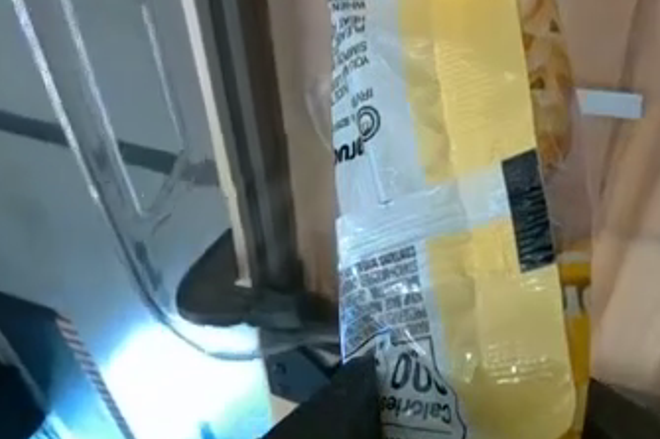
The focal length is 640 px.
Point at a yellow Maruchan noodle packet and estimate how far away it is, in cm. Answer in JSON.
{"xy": [454, 268], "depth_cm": 8.7}
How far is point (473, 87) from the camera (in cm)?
8.9
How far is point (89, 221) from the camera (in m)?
2.07
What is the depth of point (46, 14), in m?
1.55
